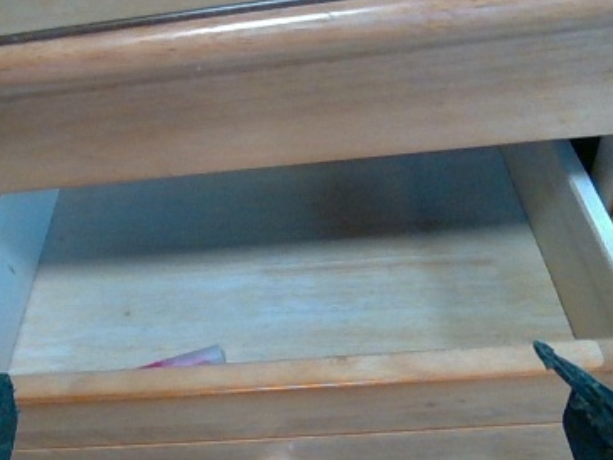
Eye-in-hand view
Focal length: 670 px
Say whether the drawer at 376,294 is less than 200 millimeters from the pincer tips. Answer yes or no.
no

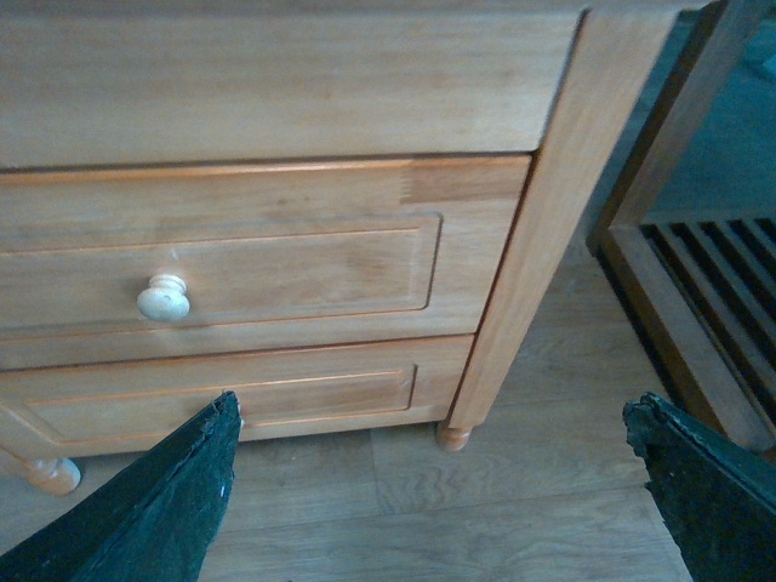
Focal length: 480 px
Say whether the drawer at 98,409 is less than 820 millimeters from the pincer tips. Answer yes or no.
yes

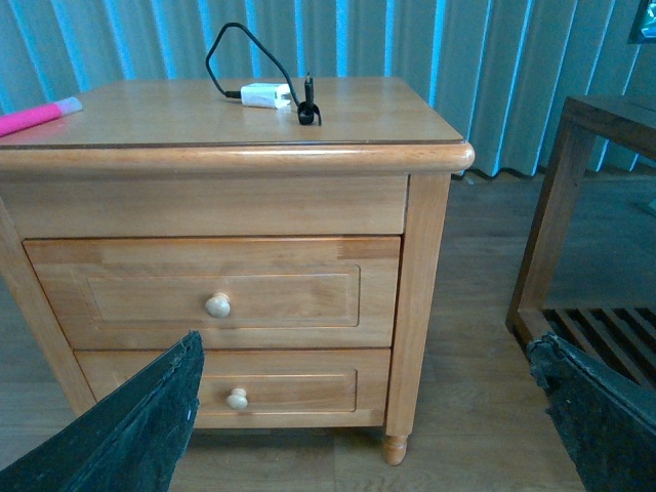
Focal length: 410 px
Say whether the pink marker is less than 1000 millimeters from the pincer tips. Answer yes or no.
yes

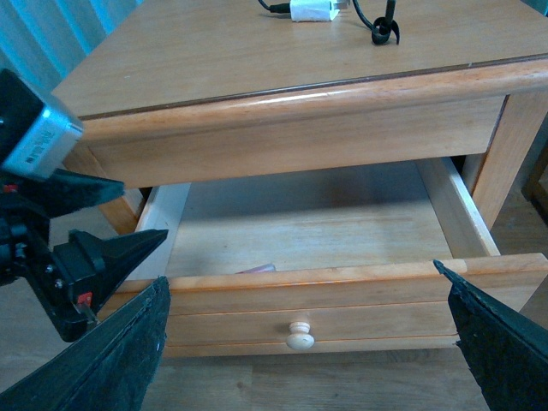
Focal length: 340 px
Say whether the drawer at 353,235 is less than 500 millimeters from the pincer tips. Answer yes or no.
yes

